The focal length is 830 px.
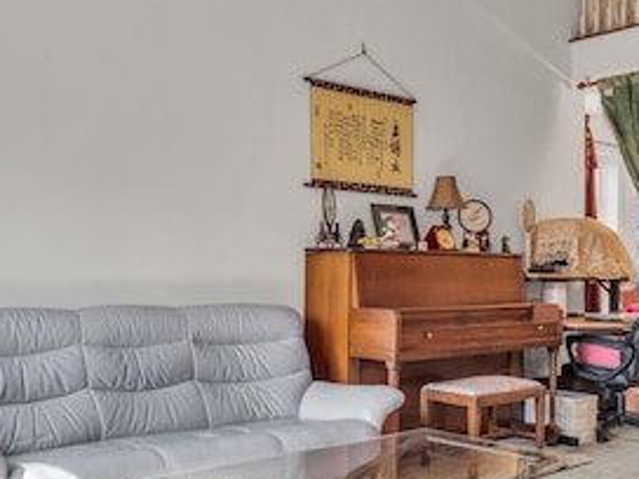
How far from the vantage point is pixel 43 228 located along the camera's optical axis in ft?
12.1

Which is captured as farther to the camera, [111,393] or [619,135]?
[619,135]

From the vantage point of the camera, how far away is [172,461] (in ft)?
9.63

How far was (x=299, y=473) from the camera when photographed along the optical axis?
2686 mm

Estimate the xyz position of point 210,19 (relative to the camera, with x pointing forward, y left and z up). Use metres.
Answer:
(4.30, 0.57, 1.12)

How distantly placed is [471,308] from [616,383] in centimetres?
124

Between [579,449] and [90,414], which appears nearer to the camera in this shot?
[90,414]

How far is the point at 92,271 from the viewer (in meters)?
3.83

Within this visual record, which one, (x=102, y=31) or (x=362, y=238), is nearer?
(x=102, y=31)

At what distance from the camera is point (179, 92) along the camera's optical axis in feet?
13.7

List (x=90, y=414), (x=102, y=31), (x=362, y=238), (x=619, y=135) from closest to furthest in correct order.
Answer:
(x=90, y=414) → (x=102, y=31) → (x=362, y=238) → (x=619, y=135)

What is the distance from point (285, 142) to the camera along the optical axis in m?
4.61

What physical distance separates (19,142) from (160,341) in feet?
3.53

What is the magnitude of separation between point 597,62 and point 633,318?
6.54ft

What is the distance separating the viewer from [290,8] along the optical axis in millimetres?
4666

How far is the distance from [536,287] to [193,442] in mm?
3511

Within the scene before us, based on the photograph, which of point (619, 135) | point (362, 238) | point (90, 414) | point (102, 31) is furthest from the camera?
point (619, 135)

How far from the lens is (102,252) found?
12.7 ft

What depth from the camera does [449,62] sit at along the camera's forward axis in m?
5.58

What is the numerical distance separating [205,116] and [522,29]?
291 cm

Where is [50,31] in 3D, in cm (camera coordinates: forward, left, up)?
(374, 122, 93)

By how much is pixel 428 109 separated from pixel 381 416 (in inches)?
95.4

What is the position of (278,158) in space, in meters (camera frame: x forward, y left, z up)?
(4.57, 0.23, 0.44)
